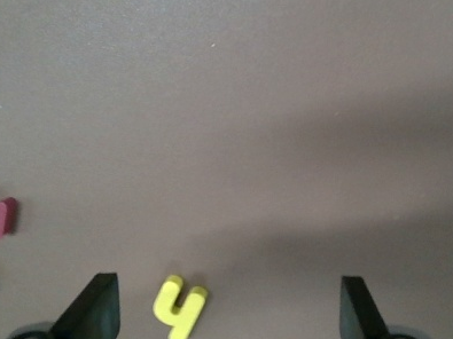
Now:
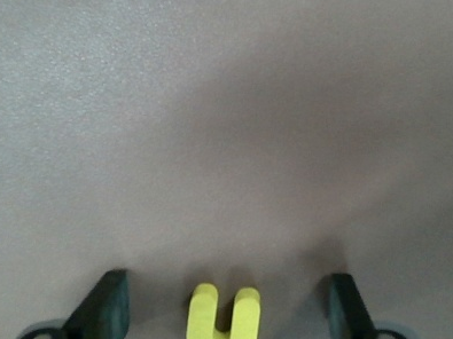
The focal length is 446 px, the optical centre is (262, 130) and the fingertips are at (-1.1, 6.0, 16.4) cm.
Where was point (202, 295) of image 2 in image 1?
[171, 282]
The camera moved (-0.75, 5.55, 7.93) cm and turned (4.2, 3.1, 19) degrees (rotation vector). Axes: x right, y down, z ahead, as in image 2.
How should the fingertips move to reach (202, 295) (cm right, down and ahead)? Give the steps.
In image 1: (171, 282)
Lens distortion: small
Without the rotation = (171, 282) rotated by (-4.2, -3.1, -19) degrees = (205, 347)
Shift in y = 347 - 295 = 52 px
Pixels from centre = 347 - 130 = 217 px
Depth = (focal length * move down - pixels from centre * move ahead) / shift = (446 * 5.55 - 217 * 7.93) / 52 = (2475.3 - 1720.81) / 52 = 754.49 / 52 = 14.5 cm
Right of the camera = (x - centre x) * depth / focal length = (202 - 262) * 14.5 / 446 = -2.0 cm
Down from the camera = (y - centre y) * depth / focal length = (295 - 130) * 14.5 / 446 = 5.4 cm
Offset = (right, down, depth) - fingertips = (-2.0, 5.4, 14.5) - (-1.1, 6.0, 16.4) = (-0.9, -0.6, -1.9) cm
Between the fingers? yes
